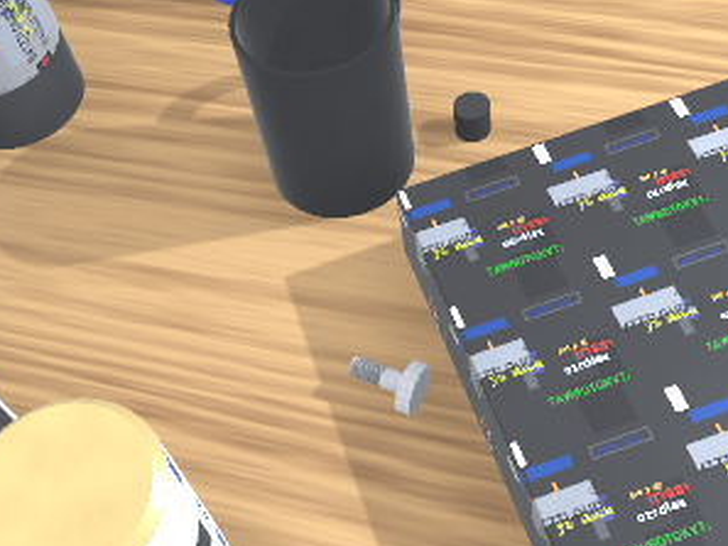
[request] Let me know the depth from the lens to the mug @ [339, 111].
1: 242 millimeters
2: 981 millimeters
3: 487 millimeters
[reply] 3: 487 millimeters
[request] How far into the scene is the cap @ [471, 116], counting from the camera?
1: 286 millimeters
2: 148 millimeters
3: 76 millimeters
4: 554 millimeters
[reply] 4: 554 millimeters
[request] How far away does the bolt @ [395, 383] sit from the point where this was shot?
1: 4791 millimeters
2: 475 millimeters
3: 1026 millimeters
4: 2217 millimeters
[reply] 2: 475 millimeters
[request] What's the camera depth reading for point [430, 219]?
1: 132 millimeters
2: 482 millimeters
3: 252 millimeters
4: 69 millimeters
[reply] 2: 482 millimeters
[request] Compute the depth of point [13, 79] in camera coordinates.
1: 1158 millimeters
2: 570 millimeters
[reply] 2: 570 millimeters
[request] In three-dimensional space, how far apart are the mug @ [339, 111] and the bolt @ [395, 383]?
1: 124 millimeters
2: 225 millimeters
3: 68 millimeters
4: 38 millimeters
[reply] 1: 124 millimeters
